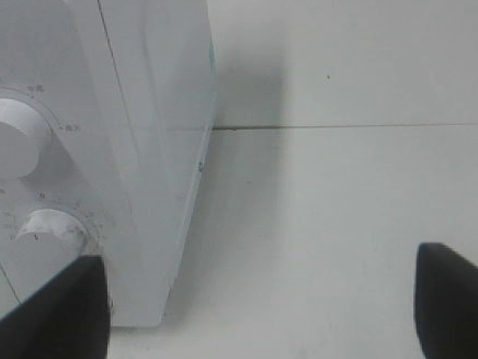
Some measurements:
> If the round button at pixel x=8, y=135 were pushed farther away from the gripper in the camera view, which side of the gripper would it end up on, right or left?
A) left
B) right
A
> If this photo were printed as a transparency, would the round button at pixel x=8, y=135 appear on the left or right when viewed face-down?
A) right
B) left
A
